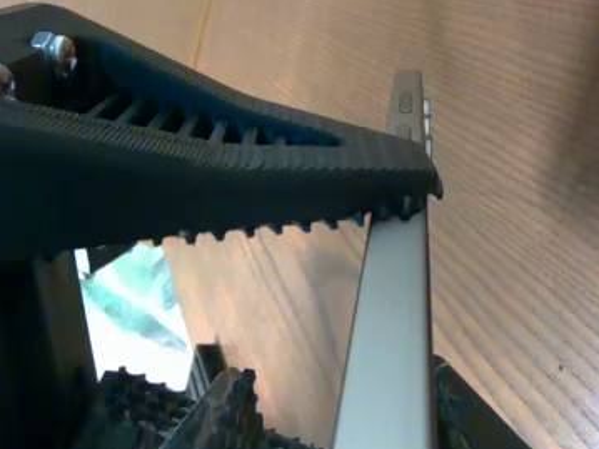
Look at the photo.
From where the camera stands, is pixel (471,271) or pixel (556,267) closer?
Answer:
pixel (556,267)
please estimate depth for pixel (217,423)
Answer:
approximately 79mm
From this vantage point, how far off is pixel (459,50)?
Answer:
approximately 262mm
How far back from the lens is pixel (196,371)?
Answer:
approximately 546mm
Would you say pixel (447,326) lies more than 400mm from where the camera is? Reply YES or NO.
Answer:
NO
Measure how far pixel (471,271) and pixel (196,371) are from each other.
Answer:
approximately 375mm
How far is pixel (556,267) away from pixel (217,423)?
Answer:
approximately 164mm
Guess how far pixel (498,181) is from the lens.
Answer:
approximately 232mm
